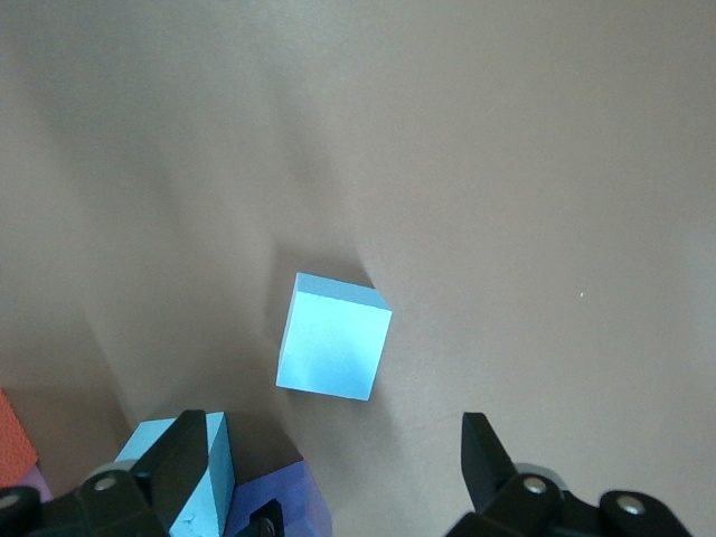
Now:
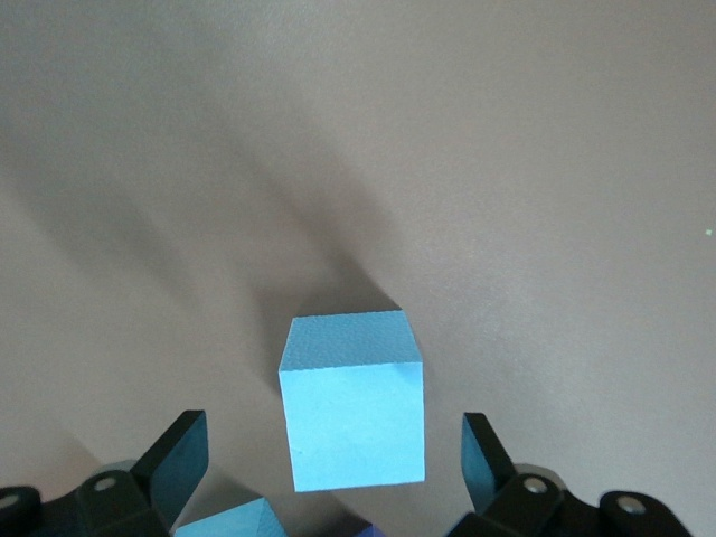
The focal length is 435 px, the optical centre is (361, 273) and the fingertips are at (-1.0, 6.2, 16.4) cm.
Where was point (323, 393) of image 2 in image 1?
[321, 315]
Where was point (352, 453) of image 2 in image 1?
[327, 367]
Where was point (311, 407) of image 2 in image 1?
[309, 323]
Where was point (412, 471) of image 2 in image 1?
[362, 392]
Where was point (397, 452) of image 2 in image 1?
[357, 375]
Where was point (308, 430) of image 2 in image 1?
[301, 339]
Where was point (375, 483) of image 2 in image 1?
[334, 394]
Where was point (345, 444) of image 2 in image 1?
[324, 358]
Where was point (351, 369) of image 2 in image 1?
[345, 303]
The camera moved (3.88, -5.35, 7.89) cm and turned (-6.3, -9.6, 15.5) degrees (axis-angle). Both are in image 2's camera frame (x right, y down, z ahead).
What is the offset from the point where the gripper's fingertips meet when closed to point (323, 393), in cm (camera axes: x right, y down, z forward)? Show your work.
Same point in image 1: (321, 315)
Lens distortion: small
Without the rotation = (321, 315) rotated by (6.3, 9.6, -15.5) degrees = (399, 267)
Shift in y = 267 - 393 = -126 px
Pixels from centre = 267 - 273 = -6 px
Depth = (focal length * move down - pixels from centre * move ahead) / shift = (435 * (-5.35) - (-6) * 7.89) / (-126) = (-2327.25 - (-47.34)) / (-126) = -2279.91 / (-126) = 18.1 cm
Right of the camera = (x - centre x) * depth / focal length = (323 - 361) * 18.1 / 435 = -1.6 cm
Down from the camera = (y - centre y) * depth / focal length = (393 - 273) * 18.1 / 435 = 5.0 cm
From the fingertips = (right, down, depth) - fingertips = (-1.6, 5.0, 18.1) - (-1.0, 6.2, 16.4) = (-0.6, -1.2, 1.7) cm
Would closing now pinch that exact spot? no
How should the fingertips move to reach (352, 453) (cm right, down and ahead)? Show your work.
Same point in image 1: (327, 367)
Lens distortion: small
Without the rotation = (327, 367) rotated by (6.3, 9.6, -15.5) degrees = (419, 315)
Shift in y = 315 - 453 = -138 px
Pixels from centre = 315 - 273 = 42 px
Depth = (focal length * move down - pixels from centre * move ahead) / shift = (435 * (-5.35) - 42 * 7.89) / (-138) = (-2327.25 - 331.38) / (-138) = -2658.63 / (-138) = 19.3 cm
Right of the camera = (x - centre x) * depth / focal length = (352 - 361) * 19.3 / 435 = -0.4 cm
Down from the camera = (y - centre y) * depth / focal length = (453 - 273) * 19.3 / 435 = 8.0 cm
From the fingertips = (right, down, depth) - fingertips = (-0.4, 8.0, 19.3) - (-1.0, 6.2, 16.4) = (0.6, 1.8, 2.9) cm
Would closing now pinch that exact spot? no
